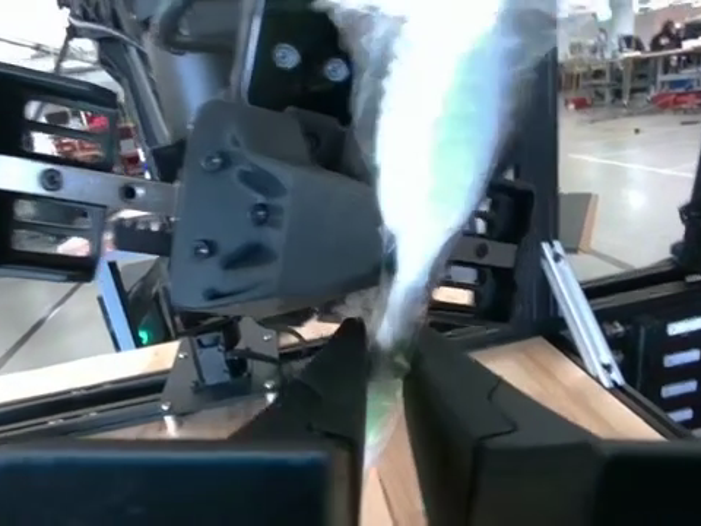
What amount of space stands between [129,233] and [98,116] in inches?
1.40

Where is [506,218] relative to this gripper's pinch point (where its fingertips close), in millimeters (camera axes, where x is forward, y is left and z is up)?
(82, -55, 38)

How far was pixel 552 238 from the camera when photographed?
0.494 m

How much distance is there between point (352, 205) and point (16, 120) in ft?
0.337

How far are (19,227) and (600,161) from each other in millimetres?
4793

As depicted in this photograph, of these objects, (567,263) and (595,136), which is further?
(595,136)

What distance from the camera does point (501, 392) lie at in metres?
0.072

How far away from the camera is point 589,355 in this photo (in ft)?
1.518

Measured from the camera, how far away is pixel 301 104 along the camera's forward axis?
15.8cm

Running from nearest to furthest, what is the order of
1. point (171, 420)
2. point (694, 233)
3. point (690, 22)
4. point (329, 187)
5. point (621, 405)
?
point (329, 187) < point (621, 405) < point (171, 420) < point (694, 233) < point (690, 22)

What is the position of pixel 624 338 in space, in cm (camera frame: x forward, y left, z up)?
(56.1, -32.2, -8.9)

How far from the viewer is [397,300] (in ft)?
0.294

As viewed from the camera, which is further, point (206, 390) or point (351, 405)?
point (206, 390)

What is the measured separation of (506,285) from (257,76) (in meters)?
0.121

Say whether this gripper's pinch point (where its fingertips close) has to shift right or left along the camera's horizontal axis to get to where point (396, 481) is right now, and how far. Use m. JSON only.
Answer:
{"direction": "right", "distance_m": 0.029}

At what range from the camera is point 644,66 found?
13.840 ft

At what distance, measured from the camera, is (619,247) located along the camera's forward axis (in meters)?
2.600

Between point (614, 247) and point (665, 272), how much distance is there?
2273mm

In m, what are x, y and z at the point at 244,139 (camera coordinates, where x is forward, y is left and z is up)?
(0.124, 0.028, 0.032)

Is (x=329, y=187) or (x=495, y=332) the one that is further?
(x=495, y=332)

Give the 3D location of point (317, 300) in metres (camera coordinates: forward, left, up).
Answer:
(0.110, 0.008, -0.009)

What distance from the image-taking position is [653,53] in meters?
4.176

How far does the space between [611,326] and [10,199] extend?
1.938 ft

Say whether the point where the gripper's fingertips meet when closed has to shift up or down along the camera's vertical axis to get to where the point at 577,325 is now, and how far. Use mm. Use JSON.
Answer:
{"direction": "down", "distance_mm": 42}

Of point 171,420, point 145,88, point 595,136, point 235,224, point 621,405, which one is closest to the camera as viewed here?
point 235,224

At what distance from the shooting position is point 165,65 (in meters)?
0.222

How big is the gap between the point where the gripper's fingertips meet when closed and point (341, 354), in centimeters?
2.5
